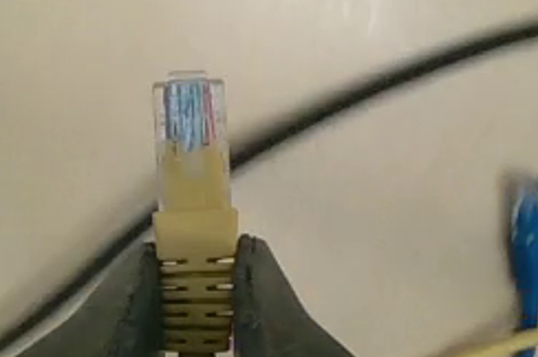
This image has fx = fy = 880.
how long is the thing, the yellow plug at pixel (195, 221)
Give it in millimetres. 44 mm end to end.
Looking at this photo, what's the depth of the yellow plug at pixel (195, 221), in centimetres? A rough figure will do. I'd say 14 cm.
